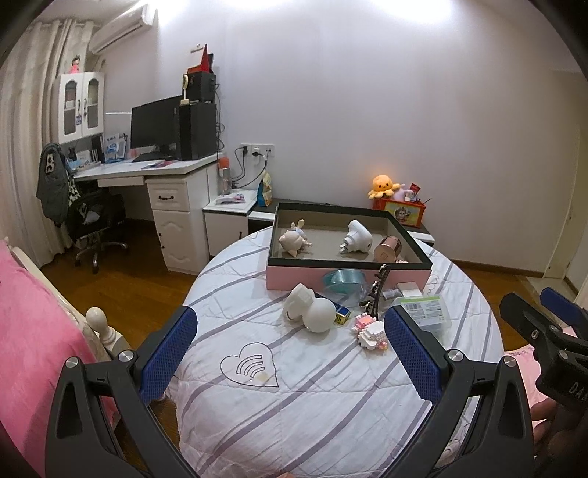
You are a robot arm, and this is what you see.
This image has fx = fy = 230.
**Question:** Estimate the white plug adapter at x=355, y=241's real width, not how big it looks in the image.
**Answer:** 5.5cm

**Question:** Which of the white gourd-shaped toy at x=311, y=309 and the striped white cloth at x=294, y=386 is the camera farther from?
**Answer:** the white gourd-shaped toy

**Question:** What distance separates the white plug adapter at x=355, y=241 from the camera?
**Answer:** 43.3cm

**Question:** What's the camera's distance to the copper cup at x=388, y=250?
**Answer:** 39.7cm

